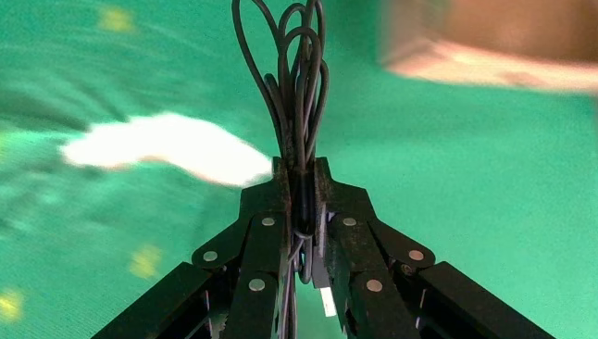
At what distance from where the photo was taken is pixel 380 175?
24.7 centimetres

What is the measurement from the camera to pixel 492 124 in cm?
27.3

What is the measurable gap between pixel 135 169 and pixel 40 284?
0.076 meters

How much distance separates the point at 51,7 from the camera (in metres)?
0.204

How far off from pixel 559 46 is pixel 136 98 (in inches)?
11.24

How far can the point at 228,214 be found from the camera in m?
0.227

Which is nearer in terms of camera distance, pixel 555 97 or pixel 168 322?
pixel 168 322

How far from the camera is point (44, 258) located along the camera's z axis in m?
0.201

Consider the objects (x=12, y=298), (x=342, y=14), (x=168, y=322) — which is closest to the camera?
(x=168, y=322)

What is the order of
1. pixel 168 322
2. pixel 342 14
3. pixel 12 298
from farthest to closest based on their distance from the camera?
pixel 342 14 → pixel 12 298 → pixel 168 322

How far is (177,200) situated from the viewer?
220 millimetres

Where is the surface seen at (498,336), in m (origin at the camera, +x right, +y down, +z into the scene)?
(0.038, 0.032, 0.079)

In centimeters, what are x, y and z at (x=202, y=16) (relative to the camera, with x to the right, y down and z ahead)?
(-5.5, -8.7, 22.5)

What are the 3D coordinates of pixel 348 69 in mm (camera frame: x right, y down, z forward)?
(30, -61, 247)

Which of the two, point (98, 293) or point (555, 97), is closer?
point (98, 293)

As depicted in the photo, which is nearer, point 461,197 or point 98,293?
point 98,293

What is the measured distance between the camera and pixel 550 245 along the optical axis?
284 millimetres

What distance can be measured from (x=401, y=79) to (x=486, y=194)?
94mm

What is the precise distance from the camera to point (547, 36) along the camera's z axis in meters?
0.288

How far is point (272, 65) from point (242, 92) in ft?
0.079

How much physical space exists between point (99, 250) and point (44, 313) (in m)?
0.041

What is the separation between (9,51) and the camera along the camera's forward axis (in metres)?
0.198

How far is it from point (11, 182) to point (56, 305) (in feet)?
0.223
